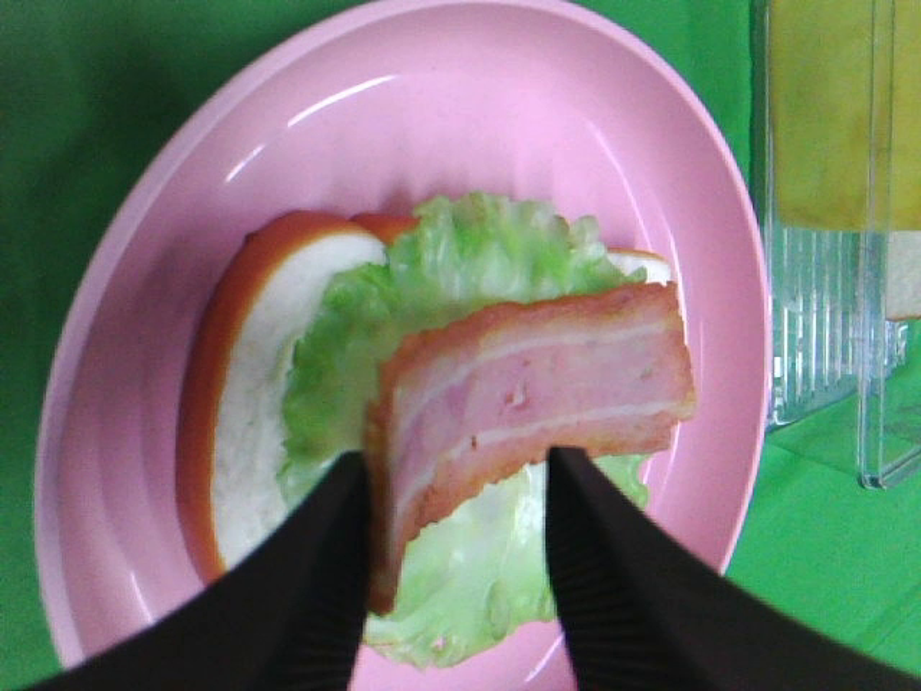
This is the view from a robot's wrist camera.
from the fingertips, is the bacon at 533,390 under 0.12 m away yes
